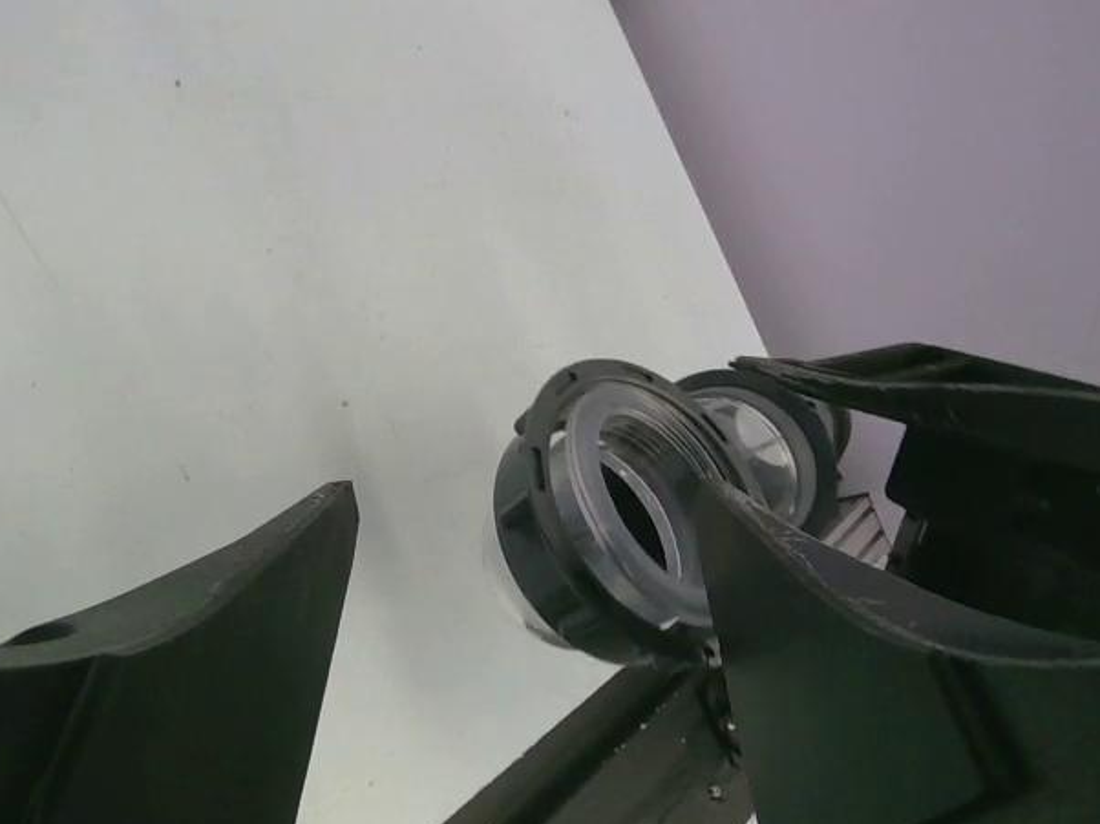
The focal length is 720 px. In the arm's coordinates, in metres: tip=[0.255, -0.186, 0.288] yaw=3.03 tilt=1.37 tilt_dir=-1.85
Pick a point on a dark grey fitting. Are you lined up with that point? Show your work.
Dark grey fitting: at (605, 532)
Where the gripper would land if it went straight down: (173, 623)
Error right in the picture ~ 0.022 m
Error up in the picture ~ -0.008 m, after correcting for the viewing angle (in raw pixels, the point is above the landing spot)
Picture right, in the arm's axes = (cos(yaw), sin(yaw)) = (cos(3.03), sin(3.03)) = (-0.994, 0.111)
Picture up, in the arm's axes = (-sin(yaw), cos(yaw)) = (-0.111, -0.994)
Move = error right * picture right + error up * picture up = 0.022 * (-0.994, 0.111) + (-0.008) * (-0.111, -0.994) = (-0.021, 0.010) m
New position = tip + move = (0.255, -0.186) + (-0.021, 0.010) = (0.234, -0.176) m
Distance to move = sqrt((-0.021)**2 + 0.010**2) = 0.023 m
Lined up (within 0.02 m)? 0.023 >= 0.02, so no
